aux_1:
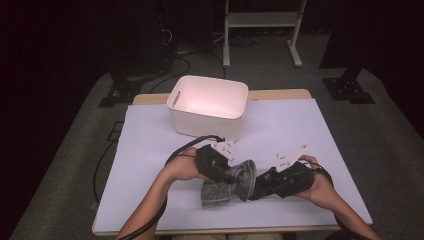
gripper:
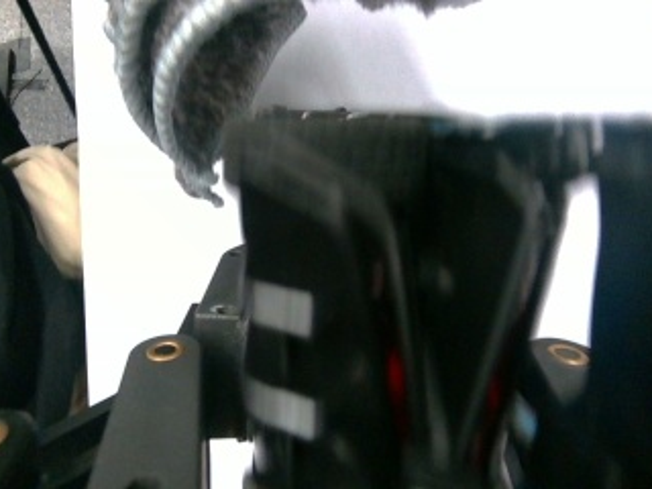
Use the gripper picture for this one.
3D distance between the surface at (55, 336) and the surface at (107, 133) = 12cm
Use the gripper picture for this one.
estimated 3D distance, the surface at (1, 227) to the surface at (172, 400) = 26cm
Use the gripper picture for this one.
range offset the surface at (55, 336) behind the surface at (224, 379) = 17cm
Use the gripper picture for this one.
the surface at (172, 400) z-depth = 6cm
